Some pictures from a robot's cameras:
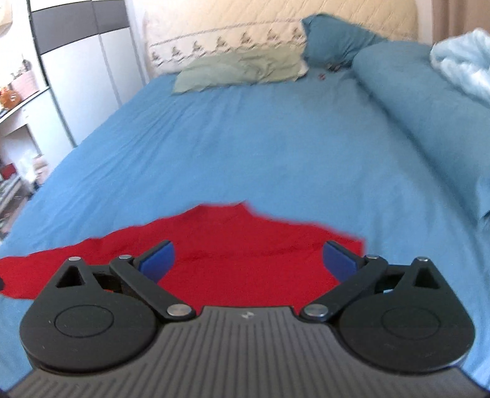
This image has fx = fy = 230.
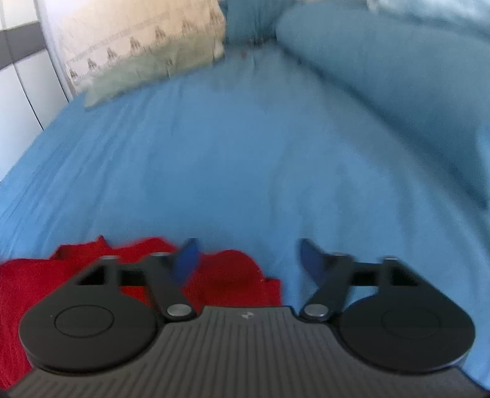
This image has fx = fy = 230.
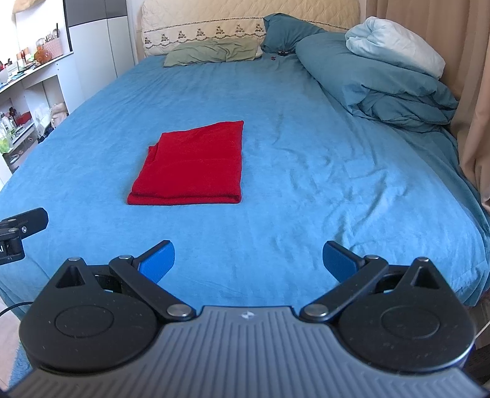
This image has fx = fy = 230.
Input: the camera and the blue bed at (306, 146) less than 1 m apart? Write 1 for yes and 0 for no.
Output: 1
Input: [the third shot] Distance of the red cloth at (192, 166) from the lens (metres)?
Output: 0.490 m
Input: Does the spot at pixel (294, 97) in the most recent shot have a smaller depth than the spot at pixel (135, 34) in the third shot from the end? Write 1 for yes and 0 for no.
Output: 1
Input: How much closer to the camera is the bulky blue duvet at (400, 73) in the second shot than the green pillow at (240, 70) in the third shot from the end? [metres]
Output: 0.671 m
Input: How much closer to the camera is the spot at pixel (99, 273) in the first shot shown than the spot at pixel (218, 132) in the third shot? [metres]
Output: 0.512 m
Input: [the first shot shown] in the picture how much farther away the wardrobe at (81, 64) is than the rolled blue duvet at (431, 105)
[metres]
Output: 0.441 m
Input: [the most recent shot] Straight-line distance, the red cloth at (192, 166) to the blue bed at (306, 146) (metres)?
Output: 0.271 m
